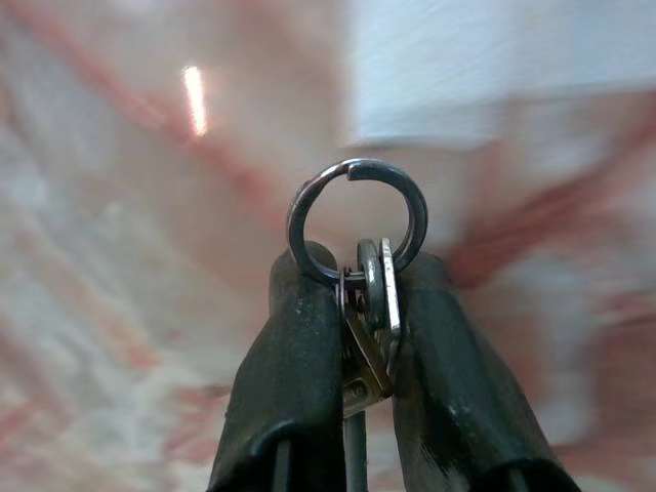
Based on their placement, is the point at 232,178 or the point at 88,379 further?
the point at 88,379

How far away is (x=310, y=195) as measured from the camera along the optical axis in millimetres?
83

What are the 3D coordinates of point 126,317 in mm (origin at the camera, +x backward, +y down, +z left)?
(-182, 31, 90)

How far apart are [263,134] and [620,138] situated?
0.09m

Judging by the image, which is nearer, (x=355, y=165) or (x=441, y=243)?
(x=355, y=165)

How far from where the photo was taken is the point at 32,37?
0.12m

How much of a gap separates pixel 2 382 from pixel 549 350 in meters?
0.31

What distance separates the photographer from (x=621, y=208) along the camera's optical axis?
9.5cm

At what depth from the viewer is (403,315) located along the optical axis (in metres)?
0.07

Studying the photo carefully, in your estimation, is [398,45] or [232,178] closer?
[398,45]

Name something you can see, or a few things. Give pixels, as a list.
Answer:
- key ring [357, 220]

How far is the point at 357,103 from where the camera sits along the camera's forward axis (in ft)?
0.34

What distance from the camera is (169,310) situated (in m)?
0.17

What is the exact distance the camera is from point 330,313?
0.07 metres

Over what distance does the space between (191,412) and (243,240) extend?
11.7 centimetres

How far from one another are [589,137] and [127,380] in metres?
0.22

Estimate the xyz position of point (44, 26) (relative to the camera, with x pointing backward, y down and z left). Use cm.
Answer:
(-12.1, -6.4, 8.4)

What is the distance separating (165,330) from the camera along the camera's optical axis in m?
0.18
